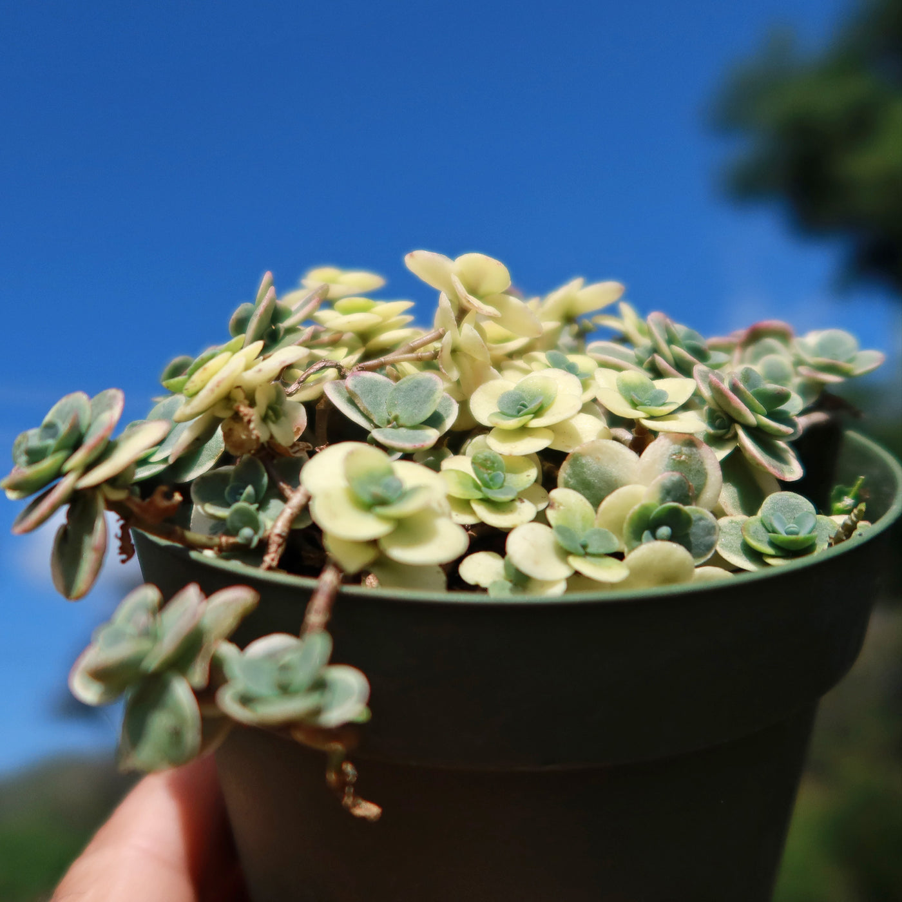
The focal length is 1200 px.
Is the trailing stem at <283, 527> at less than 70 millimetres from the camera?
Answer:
No
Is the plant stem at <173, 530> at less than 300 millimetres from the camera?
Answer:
Yes
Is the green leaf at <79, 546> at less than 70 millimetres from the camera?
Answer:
No
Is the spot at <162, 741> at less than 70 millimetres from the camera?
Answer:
No
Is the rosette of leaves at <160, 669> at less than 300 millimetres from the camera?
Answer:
Yes
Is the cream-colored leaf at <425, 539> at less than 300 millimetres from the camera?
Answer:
Yes
